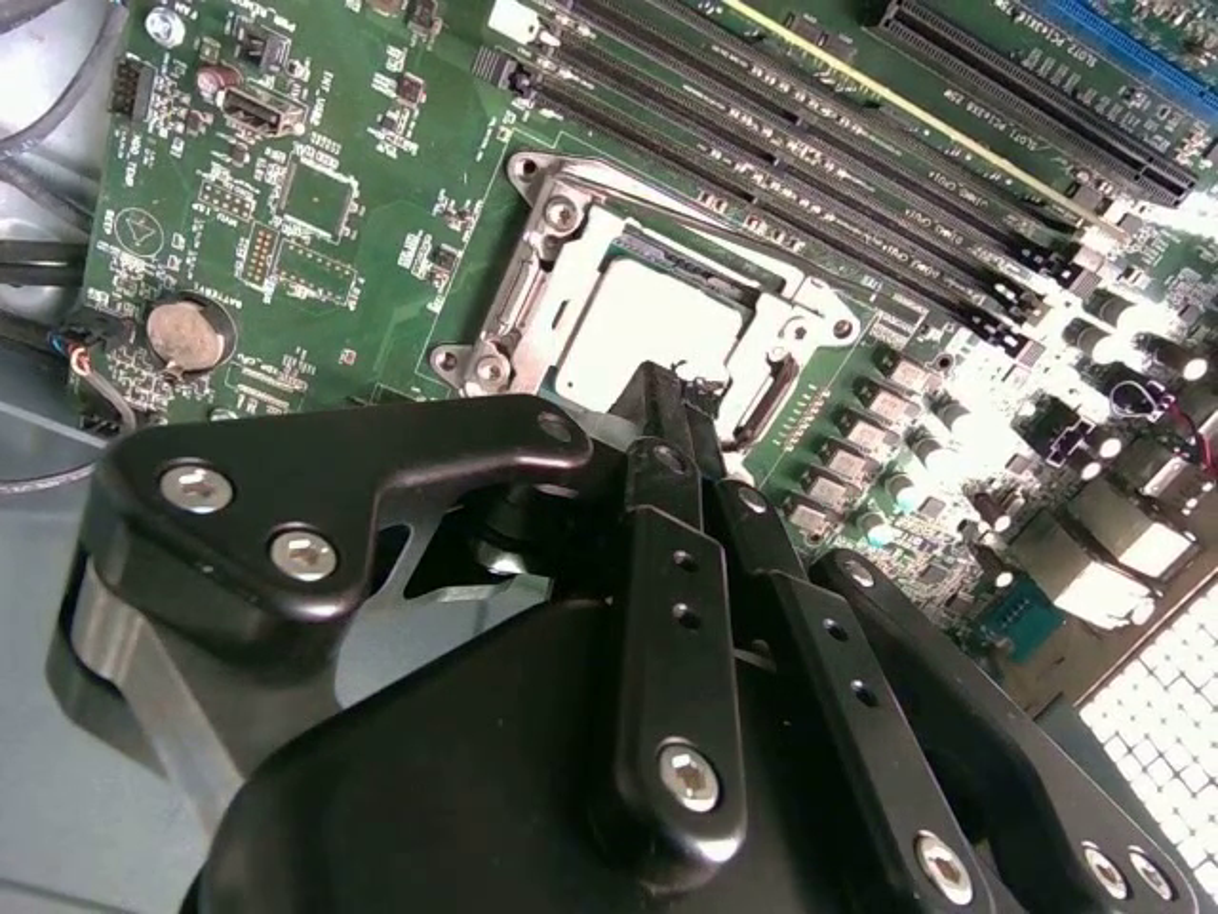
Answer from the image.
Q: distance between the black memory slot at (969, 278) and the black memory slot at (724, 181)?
about 0.070 metres
